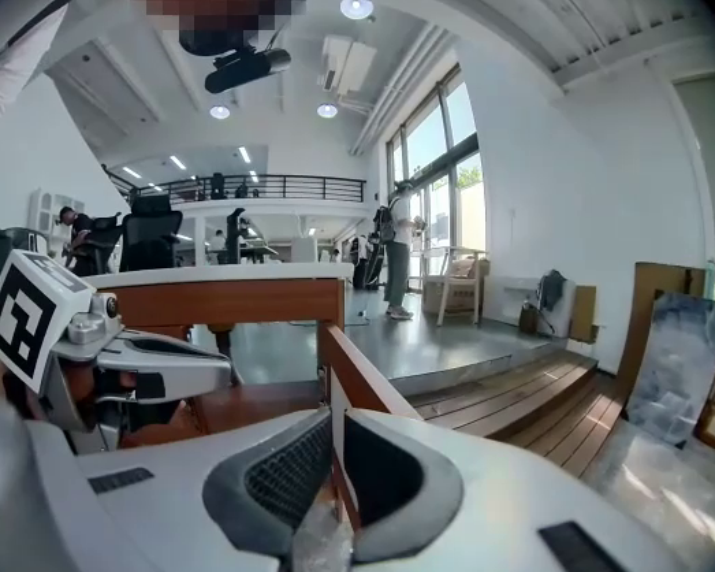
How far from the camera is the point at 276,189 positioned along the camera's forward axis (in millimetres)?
6728

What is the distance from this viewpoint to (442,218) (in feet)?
14.049

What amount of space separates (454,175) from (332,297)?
4543 mm

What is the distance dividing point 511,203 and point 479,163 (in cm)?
139.9

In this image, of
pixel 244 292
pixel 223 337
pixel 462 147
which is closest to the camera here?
pixel 244 292

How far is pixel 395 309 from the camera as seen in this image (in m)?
2.521

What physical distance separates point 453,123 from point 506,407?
5.061 m

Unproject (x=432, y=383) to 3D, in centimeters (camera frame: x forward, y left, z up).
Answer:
(102.0, -41.4, -51.9)

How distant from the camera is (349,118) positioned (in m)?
6.849

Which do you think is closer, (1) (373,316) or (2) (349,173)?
(1) (373,316)

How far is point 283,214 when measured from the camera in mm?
6734

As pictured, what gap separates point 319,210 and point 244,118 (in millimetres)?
4553

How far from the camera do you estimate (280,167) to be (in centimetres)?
659.2

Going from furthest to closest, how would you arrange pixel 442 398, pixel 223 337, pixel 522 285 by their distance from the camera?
pixel 522 285 > pixel 442 398 > pixel 223 337

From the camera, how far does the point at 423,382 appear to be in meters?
1.000

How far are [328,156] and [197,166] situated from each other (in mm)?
5361

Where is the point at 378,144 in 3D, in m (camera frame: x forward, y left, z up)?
(6.364, -0.766, 4.807)

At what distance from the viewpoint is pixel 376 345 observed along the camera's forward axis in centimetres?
149.3

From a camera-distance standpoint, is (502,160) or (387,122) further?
(387,122)

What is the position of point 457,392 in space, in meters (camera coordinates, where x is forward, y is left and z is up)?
(0.993, -0.553, -0.563)

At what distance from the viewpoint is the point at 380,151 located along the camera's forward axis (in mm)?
6379

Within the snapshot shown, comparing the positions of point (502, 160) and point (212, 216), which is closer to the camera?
point (502, 160)

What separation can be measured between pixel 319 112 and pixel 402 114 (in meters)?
2.457
